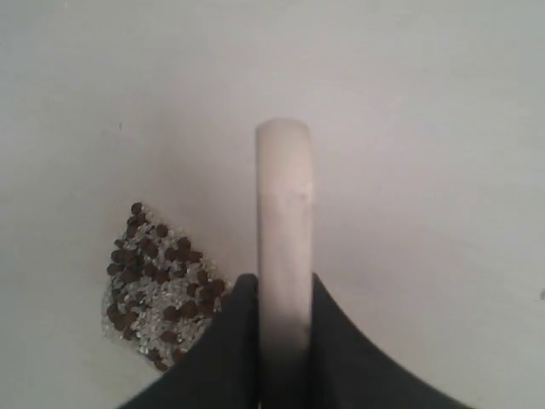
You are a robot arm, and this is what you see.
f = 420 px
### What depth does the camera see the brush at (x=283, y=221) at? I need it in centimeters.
7.0 cm

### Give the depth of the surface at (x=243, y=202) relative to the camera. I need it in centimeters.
21.6 cm

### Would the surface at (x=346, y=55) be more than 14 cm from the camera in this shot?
yes

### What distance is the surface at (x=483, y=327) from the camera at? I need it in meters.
0.148 m

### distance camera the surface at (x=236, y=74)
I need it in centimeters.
22.6 cm

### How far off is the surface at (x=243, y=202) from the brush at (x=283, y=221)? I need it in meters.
0.147 m

